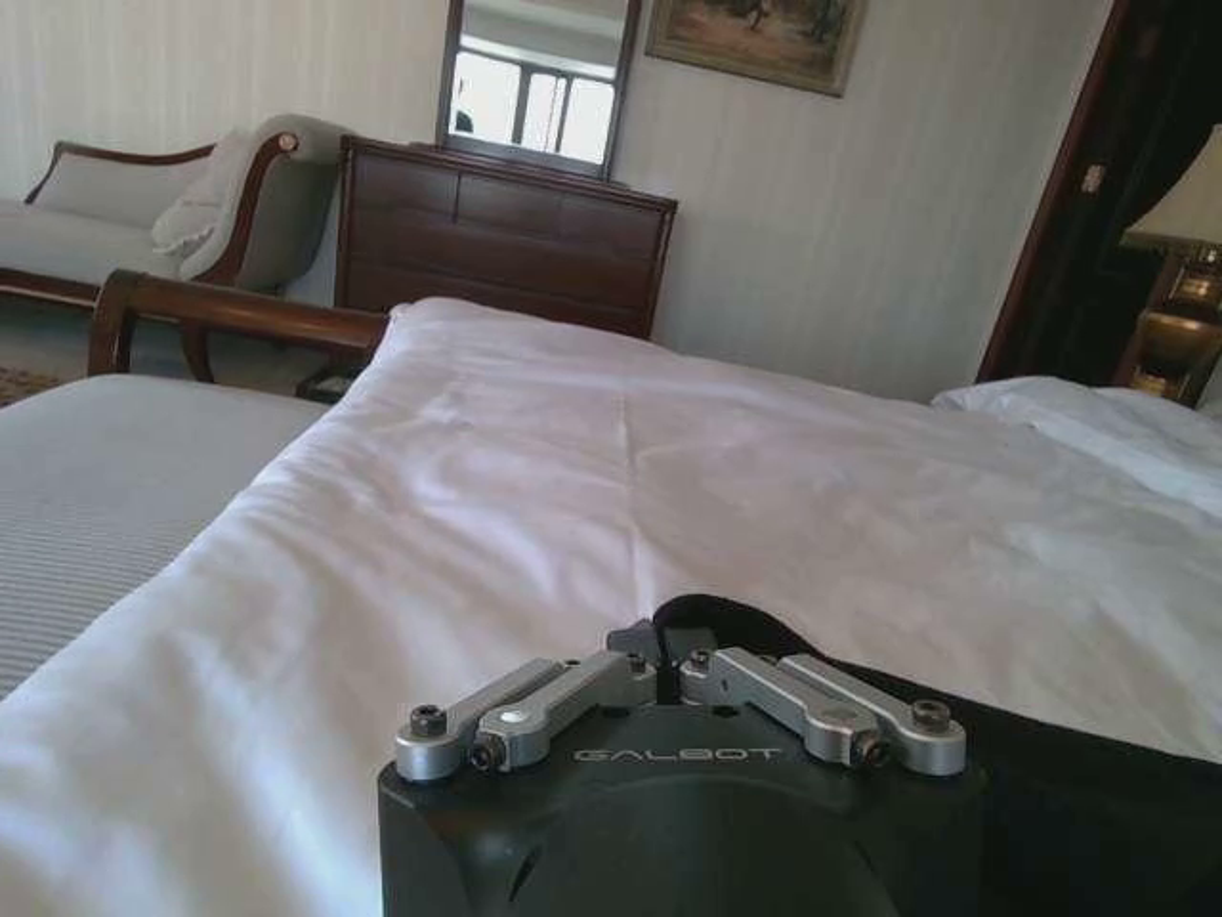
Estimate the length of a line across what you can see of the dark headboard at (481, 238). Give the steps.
Actual size ≈ 113.5 cm
Endpoints: (340, 221), (663, 262)
Size in the image = sqrt((663 - 340)^2 + (262 - 221)^2) = 326 px
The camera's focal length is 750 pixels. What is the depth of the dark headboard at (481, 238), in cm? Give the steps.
Distance from the camera = focal length * actual size / size in the image = 750 * 113.5 / 326 = 261.1 cm
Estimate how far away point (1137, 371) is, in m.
2.119
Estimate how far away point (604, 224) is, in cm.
263.4
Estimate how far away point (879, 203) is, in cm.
311.6
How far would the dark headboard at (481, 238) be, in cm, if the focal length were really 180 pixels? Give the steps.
Distance from the camera = focal length * actual size / size in the image = 180 * 113.5 / 326 = 62.7 cm
